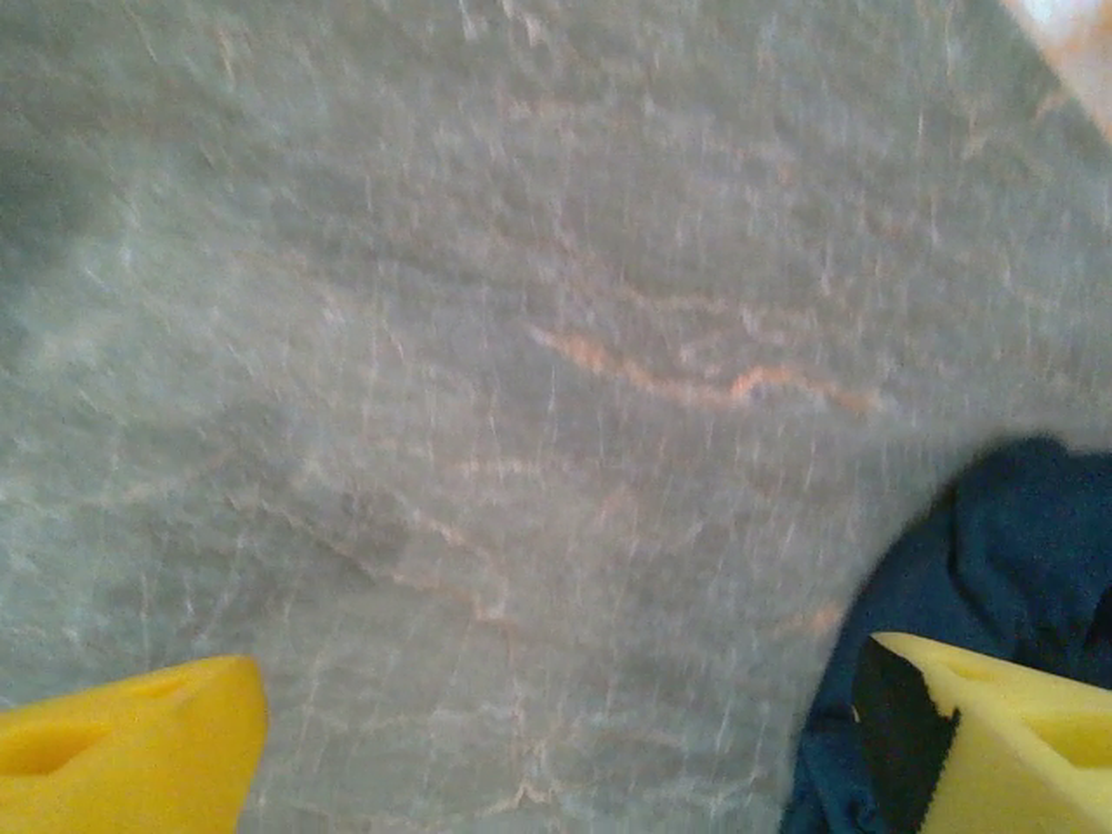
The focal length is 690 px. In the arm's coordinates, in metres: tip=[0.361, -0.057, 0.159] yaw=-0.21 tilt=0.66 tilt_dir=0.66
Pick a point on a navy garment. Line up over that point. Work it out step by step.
Navy garment: at (999, 556)
Spot straight below the gripper: (362, 541)
Error right in the image ~ 0.281 m
Error up in the image ~ -0.024 m
Image right, in the arm's axes = (cos(yaw), sin(yaw)) = (cos(-0.21), sin(-0.21)) = (0.978, -0.208)
Image up, in the arm's axes = (-sin(yaw), cos(yaw)) = (0.208, 0.978)
Move = error right * image right + error up * image up = 0.281 * (0.978, -0.208) + (-0.024) * (0.208, 0.978) = (0.270, -0.082) m
New position = tip + move = (0.361, -0.057) + (0.270, -0.082) = (0.631, -0.139) m
Length of the move = sqrt(0.270**2 + (-0.082)**2) = 0.282 m
Lined up to begin with (within 0.02 m)? 0.282 >= 0.02, so no
